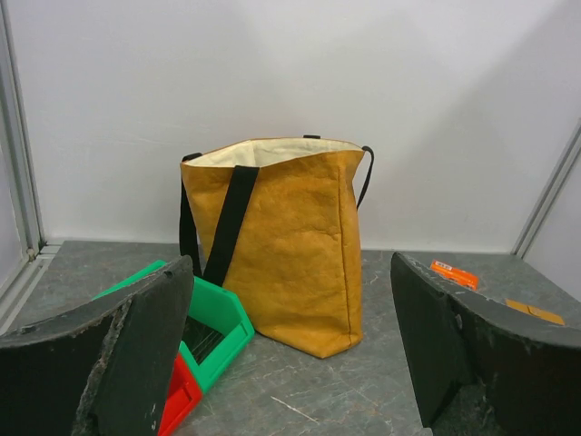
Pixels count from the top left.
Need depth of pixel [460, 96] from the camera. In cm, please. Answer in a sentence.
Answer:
Looking through the camera, pixel [460, 96] is about 76.4 cm away.
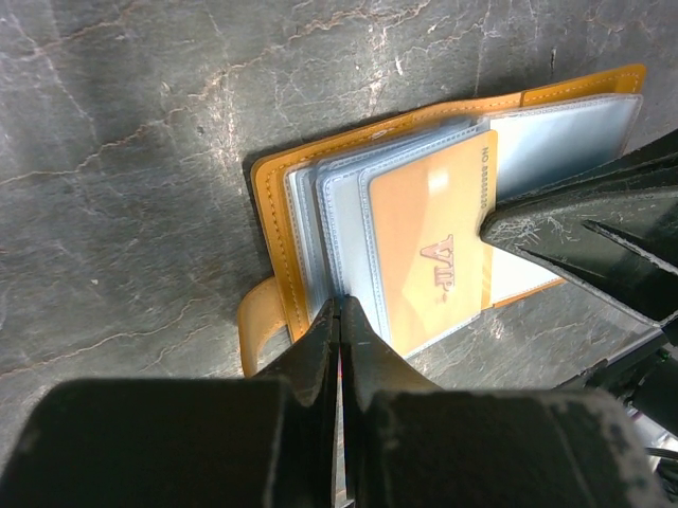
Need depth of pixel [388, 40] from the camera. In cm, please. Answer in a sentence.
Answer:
Looking through the camera, pixel [388, 40] is about 12.5 cm away.
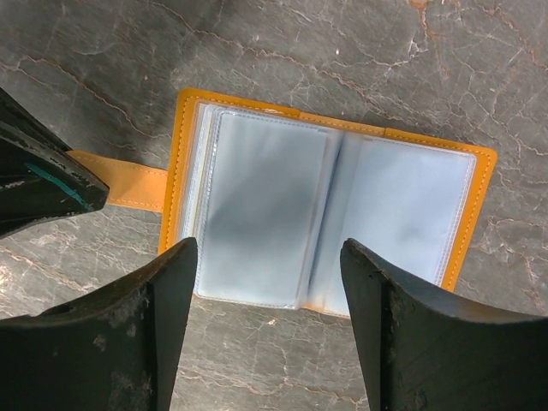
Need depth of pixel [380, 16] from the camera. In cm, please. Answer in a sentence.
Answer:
Looking through the camera, pixel [380, 16] is about 16.1 cm away.
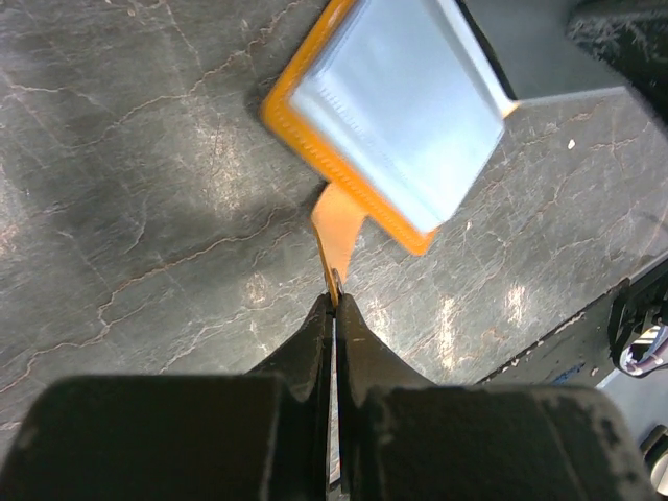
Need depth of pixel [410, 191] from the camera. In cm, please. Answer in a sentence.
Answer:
Looking through the camera, pixel [410, 191] is about 17.4 cm away.
